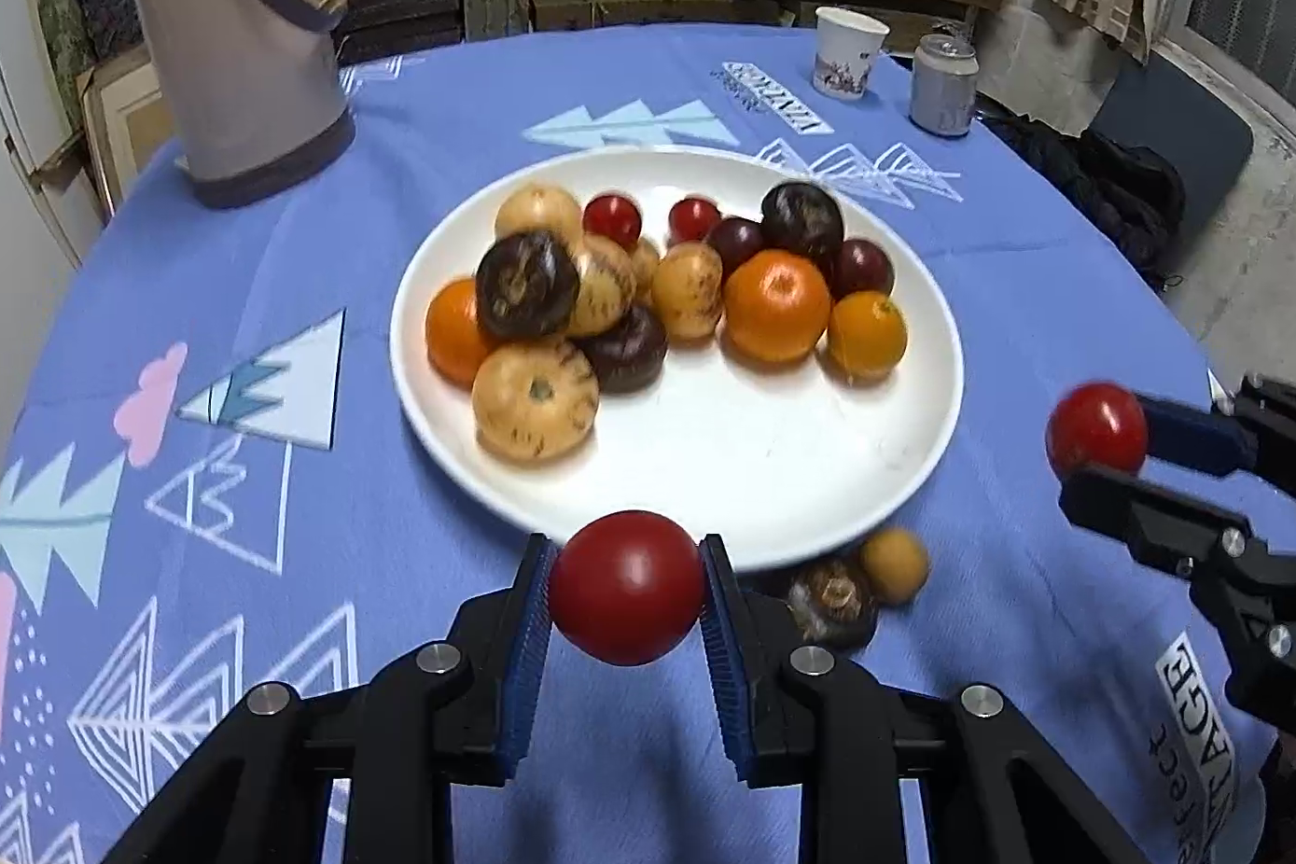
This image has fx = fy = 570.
To guide a person at the camera from the tall beige jug to the paper cup, do I say go right or left?
a: right
b: left
Answer: a
Suppose the image is cut in two down the middle and only the left piece is saved. Is the tall beige jug in the saved piece?
a: yes
b: no
Answer: a
If a hook dragged the paper cup horizontally until it lined up with the picture's centre, would it move right or left?
a: right
b: left
Answer: b
With two side-by-side cameras at this spot, which would have the bigger pixel offset between views: the paper cup or the tall beige jug?
a: the paper cup
b: the tall beige jug
Answer: b
Would a camera move just long enough to touch the red tomato seen at (626, 589) be too short to touch the paper cup?
a: no
b: yes
Answer: b
